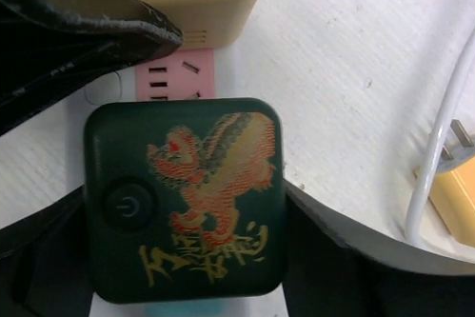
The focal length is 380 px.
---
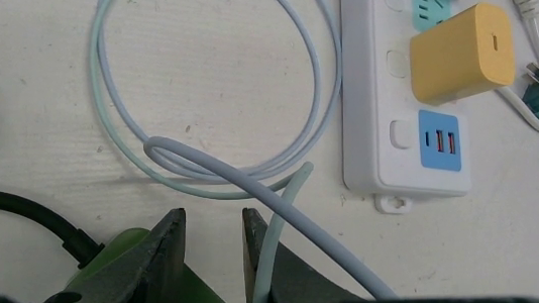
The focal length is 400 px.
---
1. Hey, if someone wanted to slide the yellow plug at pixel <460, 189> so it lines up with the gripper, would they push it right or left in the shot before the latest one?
Left
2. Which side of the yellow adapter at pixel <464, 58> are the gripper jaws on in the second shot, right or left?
Left
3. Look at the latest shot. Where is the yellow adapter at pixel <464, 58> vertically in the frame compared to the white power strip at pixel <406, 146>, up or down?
Up
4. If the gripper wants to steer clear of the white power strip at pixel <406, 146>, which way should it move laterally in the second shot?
Left
